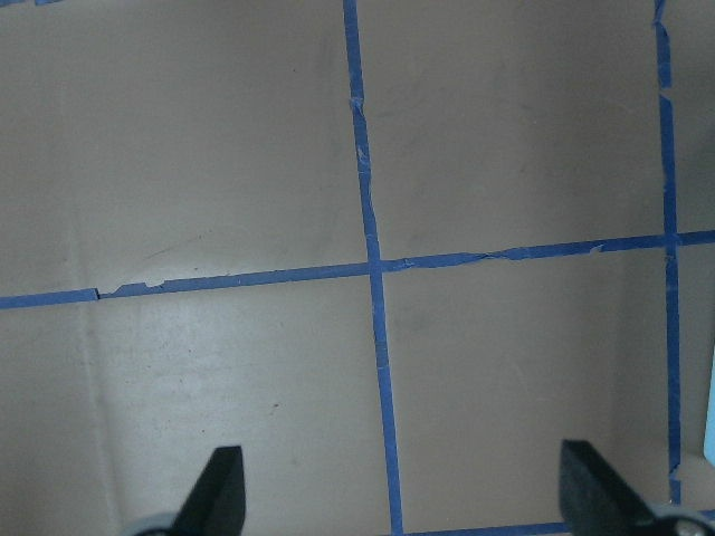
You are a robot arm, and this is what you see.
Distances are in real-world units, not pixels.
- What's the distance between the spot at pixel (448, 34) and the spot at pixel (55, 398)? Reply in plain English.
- The actual distance between the spot at pixel (448, 34) and the spot at pixel (55, 398) is close to 0.444 metres.
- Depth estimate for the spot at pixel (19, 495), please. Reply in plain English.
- From the viewpoint of this photo, the spot at pixel (19, 495) is 0.455 metres away.
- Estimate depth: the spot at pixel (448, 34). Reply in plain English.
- The spot at pixel (448, 34) sits 0.398 metres from the camera.
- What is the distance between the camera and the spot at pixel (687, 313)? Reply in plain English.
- The camera's distance to the spot at pixel (687, 313) comes out to 0.420 metres.
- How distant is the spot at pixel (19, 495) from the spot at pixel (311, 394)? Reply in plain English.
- The direct distance between the spot at pixel (311, 394) and the spot at pixel (19, 495) works out to 0.279 metres.
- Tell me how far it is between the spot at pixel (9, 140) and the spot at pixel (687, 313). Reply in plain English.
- The Euclidean distance from the spot at pixel (9, 140) to the spot at pixel (687, 313) measures 0.569 metres.
